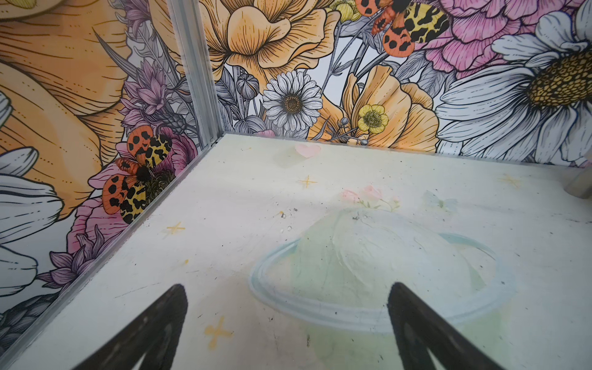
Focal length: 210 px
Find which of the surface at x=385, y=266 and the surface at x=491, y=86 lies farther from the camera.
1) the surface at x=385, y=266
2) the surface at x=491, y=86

2

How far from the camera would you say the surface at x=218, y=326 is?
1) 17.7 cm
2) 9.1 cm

1

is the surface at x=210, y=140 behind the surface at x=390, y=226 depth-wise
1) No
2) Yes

2

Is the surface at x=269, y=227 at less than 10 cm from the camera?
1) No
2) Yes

1

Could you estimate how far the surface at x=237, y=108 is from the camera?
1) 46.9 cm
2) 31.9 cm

1

